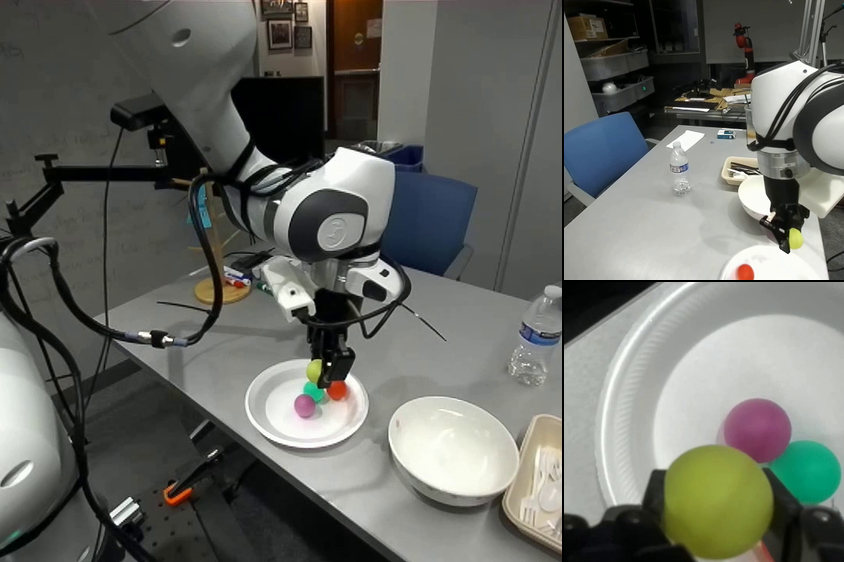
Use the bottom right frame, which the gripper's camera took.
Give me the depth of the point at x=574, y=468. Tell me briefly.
27.8 centimeters.
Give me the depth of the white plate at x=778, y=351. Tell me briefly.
29.1 centimeters.
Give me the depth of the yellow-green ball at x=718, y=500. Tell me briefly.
14.5 centimeters.
